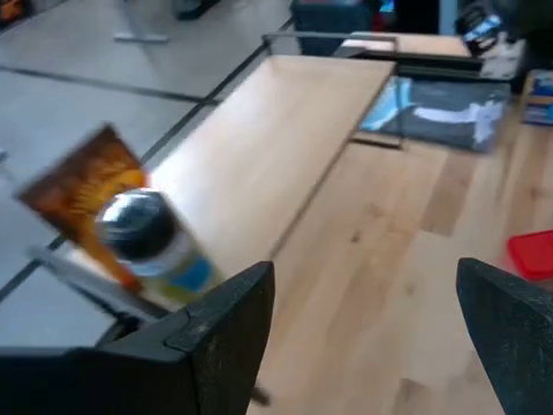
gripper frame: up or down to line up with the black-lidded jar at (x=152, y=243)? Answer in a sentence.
Shift down.
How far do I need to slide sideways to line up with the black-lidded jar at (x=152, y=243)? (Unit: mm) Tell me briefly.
113 millimetres to the left, approximately.
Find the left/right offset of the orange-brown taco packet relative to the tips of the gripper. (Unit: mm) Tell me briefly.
Looks like 173 millimetres to the left.
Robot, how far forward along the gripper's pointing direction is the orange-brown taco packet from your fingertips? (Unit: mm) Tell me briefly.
Still 162 millimetres.
